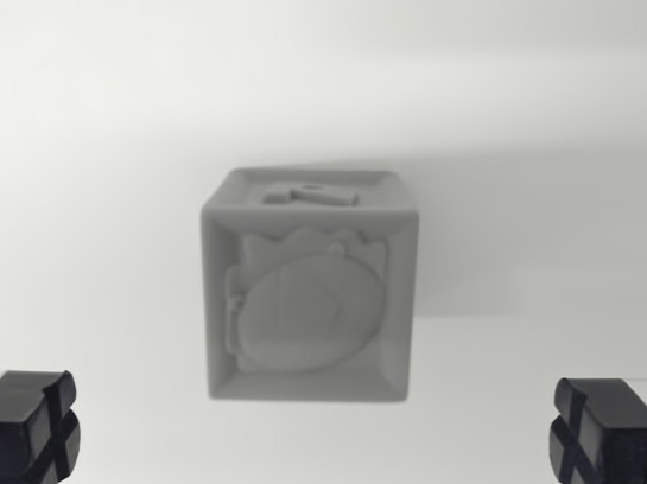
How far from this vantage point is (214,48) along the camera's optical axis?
0.601 feet

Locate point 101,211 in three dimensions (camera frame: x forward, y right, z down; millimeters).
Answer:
(199, -73, -10)

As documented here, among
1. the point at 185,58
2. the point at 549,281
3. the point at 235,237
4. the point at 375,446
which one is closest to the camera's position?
the point at 235,237

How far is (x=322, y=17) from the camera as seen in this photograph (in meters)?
0.180

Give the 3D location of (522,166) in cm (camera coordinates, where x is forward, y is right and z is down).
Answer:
(19.4, 6.4, -2.4)

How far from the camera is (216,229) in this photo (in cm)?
14.7

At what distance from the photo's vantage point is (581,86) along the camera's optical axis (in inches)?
7.32

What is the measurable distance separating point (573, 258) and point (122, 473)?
18.2 centimetres

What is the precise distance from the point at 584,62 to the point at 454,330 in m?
0.097

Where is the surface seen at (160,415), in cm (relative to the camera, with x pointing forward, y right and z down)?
(22.2, -6.0, 6.4)

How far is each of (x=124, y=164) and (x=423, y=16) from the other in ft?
0.343

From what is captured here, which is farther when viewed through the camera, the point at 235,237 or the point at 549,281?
the point at 549,281

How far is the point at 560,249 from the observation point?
0.663 feet

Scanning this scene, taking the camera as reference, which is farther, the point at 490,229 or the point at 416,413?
the point at 416,413

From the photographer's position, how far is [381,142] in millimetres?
192

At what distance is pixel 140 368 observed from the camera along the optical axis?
0.217m

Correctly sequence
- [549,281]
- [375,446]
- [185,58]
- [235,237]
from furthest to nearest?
[375,446]
[549,281]
[185,58]
[235,237]

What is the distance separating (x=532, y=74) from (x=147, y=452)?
0.189m

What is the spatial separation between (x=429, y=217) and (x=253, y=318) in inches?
2.95

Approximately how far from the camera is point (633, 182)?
195mm

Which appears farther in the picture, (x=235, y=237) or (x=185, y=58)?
(x=185, y=58)

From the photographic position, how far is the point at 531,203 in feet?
0.648

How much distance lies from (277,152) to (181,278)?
55 mm
